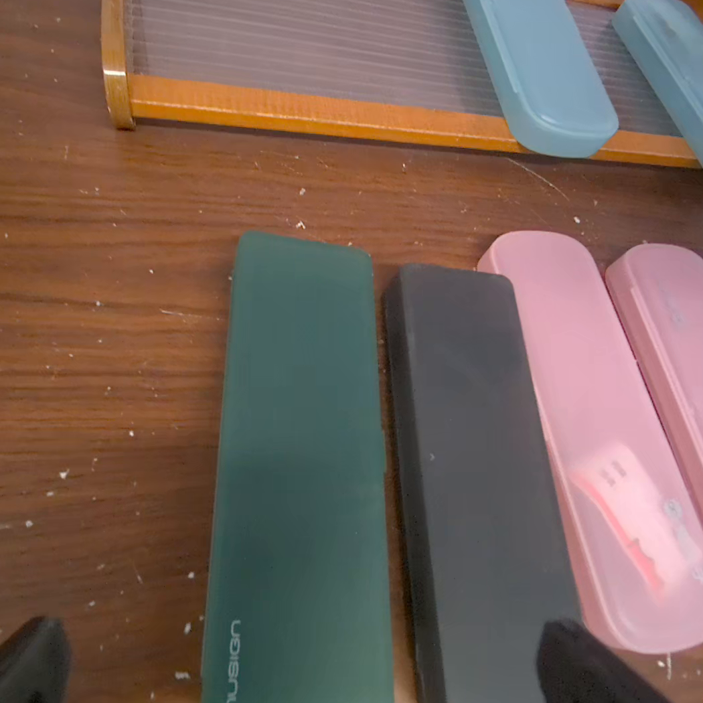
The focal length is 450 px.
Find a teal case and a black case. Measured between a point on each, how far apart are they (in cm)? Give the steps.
Teal case: at (296, 663), depth: about 16.0 cm
Black case: at (492, 582), depth: about 18.8 cm
Offset in the image plane: about 8.2 cm
Depth offset = 18.8 - 16.0 = 2.8 cm
Total distance = sqrt(offset in the image plane^2 + depth offset^2) = sqrt(8.2^2 + 2.8^2) = 8.7 cm
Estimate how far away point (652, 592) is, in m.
0.21
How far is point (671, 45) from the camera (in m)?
0.36
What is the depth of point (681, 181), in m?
0.37
